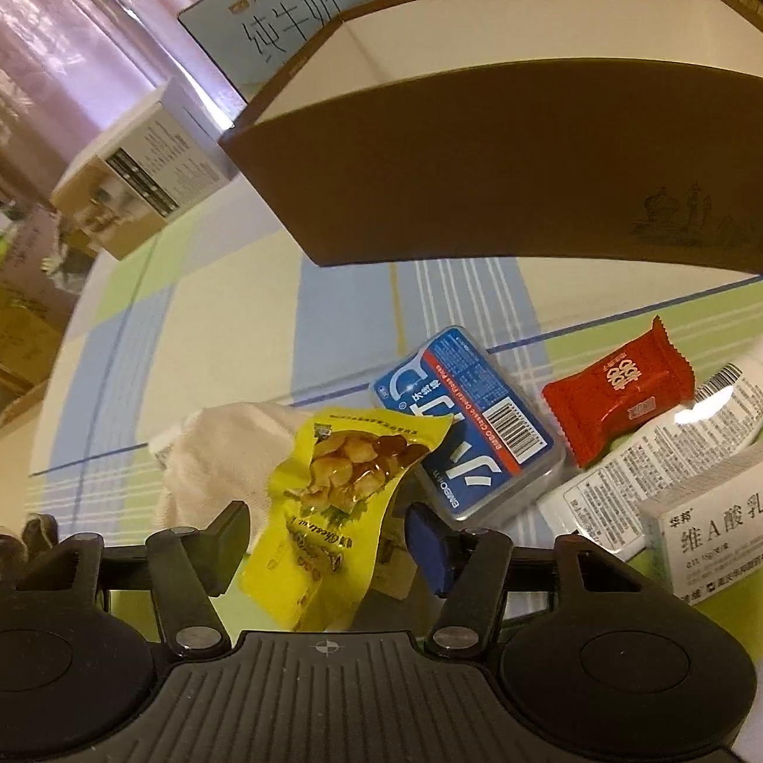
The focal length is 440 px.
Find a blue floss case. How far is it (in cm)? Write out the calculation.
Location: (468, 428)
Edge pixels: (415, 470), (518, 392)
Apparent span = √((518 - 415)² + (470 - 392)²) = 129 px
Actual span ≈ 5.2 cm
Depth = focal length · actual span / apparent span = 440 · 5.2 / 129 = 17.7 cm
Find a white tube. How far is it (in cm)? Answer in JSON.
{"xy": [680, 445], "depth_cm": 13.4}
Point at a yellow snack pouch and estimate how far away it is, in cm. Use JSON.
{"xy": [333, 499], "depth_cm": 16.6}
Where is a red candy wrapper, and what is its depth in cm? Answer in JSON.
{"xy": [621, 399], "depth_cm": 14.3}
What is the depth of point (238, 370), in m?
0.296
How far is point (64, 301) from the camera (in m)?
1.023
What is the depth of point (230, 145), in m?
0.209
